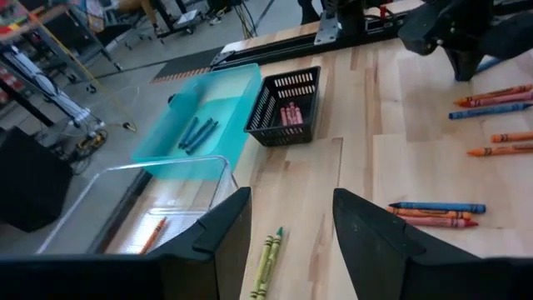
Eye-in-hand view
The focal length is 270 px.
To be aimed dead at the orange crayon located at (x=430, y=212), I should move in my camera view down.
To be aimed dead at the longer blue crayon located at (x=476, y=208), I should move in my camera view down.
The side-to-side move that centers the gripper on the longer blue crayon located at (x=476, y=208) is 205mm right.
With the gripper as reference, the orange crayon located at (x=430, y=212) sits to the right.
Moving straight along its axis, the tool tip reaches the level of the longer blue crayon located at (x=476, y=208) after 145mm.
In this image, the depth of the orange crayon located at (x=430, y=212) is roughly 291mm.
